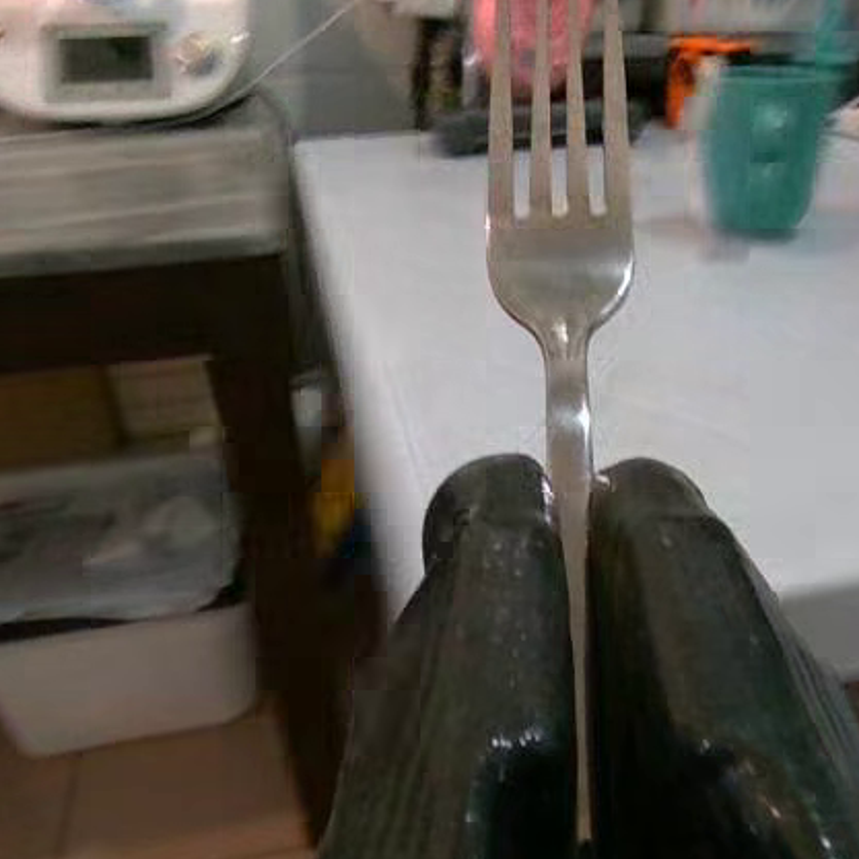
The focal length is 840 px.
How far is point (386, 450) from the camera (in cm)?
29.5
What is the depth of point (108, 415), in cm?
106.9
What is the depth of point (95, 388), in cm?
104.1
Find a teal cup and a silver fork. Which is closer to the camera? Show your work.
Teal cup: at (763, 141), depth ≈ 45.3 cm
Silver fork: at (561, 268), depth ≈ 12.3 cm
Depths: 12.3 < 45.3
Closer to the camera: silver fork
